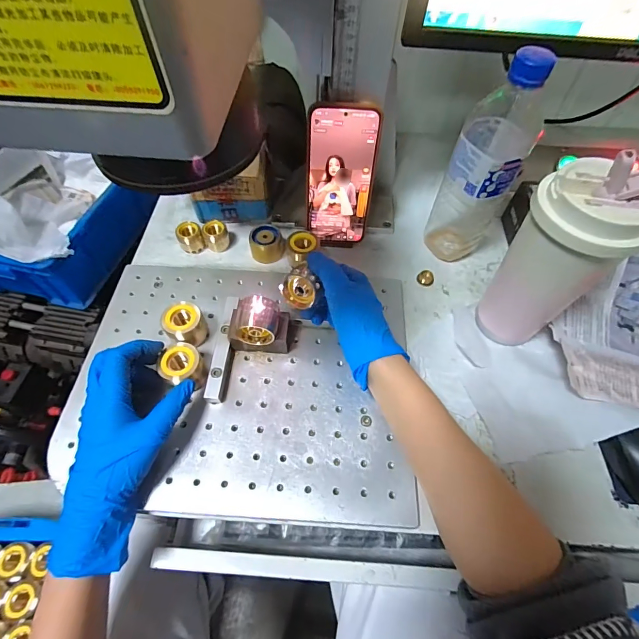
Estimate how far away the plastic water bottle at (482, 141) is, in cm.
39.6
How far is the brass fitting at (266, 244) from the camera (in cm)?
46.4
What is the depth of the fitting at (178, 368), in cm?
35.9
